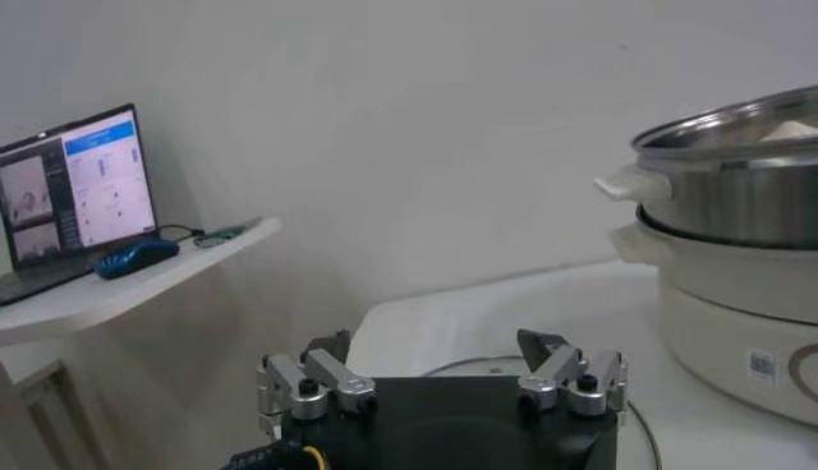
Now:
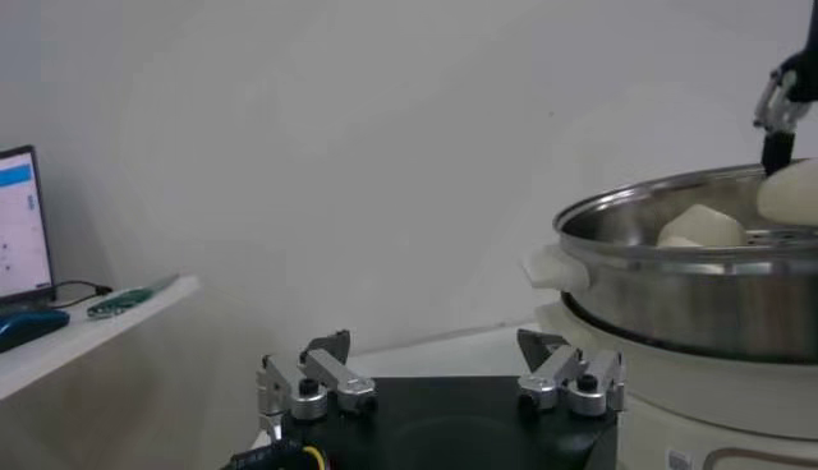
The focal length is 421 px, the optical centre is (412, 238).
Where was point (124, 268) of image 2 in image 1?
[215, 213]
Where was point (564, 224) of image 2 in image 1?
[643, 144]
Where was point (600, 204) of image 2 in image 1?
[681, 129]
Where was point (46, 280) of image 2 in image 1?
[151, 224]
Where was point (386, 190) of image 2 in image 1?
[453, 133]
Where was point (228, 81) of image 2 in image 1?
[300, 32]
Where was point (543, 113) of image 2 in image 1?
[616, 45]
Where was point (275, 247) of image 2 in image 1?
[347, 192]
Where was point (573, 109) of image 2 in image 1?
[648, 39]
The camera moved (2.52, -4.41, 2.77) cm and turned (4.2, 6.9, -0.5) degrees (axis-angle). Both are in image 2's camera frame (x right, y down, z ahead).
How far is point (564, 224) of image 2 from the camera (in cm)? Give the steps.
In image 1: (643, 144)
Lens distortion: small
Corrected for the turn = (643, 144) rotated by (-4.2, -6.9, 0.5) degrees = (579, 182)
Parallax in y = 182 - 224 = -42 px
Pixels from centre = 182 - 238 = -56 px
Depth = (focal length × move down - pixels from centre × move ahead) / parallax = (421 × (-4.41) - (-56) × 2.77) / (-42) = (-1856.61 - (-155.12)) / (-42) = -1701.49 / (-42) = 40.5 cm
